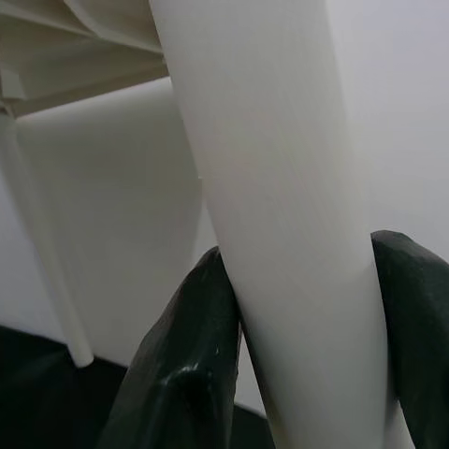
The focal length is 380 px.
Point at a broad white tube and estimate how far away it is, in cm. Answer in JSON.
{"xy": [253, 69], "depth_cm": 6.4}
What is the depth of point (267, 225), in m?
0.068
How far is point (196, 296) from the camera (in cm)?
6.9
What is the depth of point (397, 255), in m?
0.075
